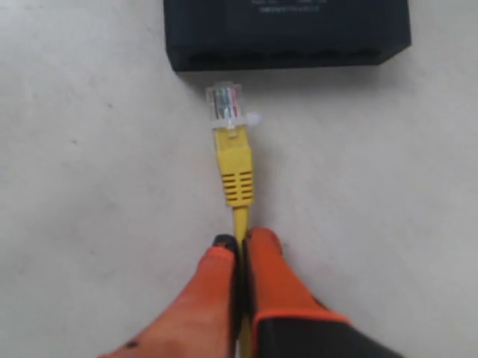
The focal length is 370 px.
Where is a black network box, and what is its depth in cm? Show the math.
Pixel: (211, 33)
Opposite edges: (166, 35), (410, 35)
Apparent span = 410 - 166 = 244 px
Actual span ~ 8.2 cm
Depth = focal length * actual span / apparent span = 370 * 8.2 / 244 = 12.4 cm
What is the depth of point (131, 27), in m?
0.141
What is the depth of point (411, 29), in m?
0.151
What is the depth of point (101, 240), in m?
0.136
